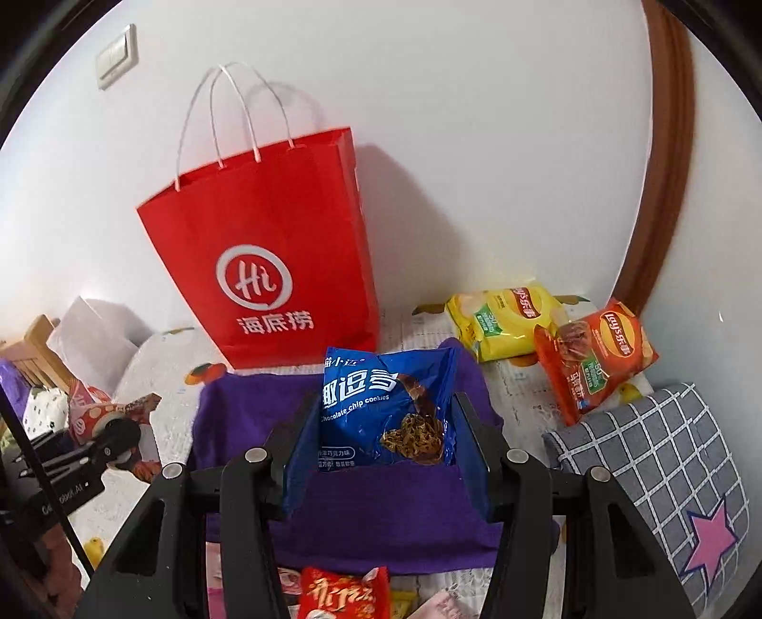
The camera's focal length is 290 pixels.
<question>Because of the yellow bag at column 496, row 323, which side of the frame is the risky lane, right or left?</question>
<answer>right</answer>
<question>Suppose a sheet of paper hides the photo's left half. Would most of the yellow bag at column 496, row 323 be hidden?</question>
<answer>no</answer>
<question>If this image were split down the middle into two tiles, which tile would hold the part of the red bag at column 260, row 239, right or left?</question>
<answer>left</answer>
